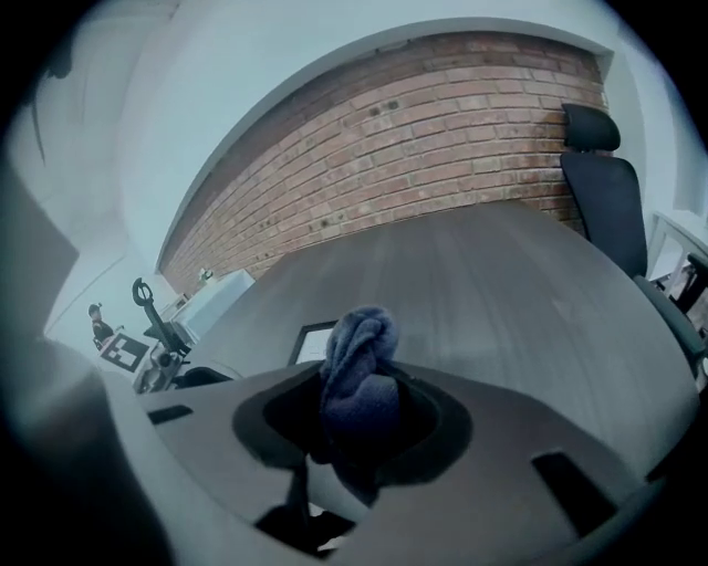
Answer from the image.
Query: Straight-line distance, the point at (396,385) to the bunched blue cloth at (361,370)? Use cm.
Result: 2.1 cm
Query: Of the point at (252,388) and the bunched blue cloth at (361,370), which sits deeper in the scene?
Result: the bunched blue cloth at (361,370)
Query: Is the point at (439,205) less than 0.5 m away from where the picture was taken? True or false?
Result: false
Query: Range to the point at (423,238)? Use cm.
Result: 47.9 cm
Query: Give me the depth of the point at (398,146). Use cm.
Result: 51.3 cm
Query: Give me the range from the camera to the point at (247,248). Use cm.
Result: 106.3 cm
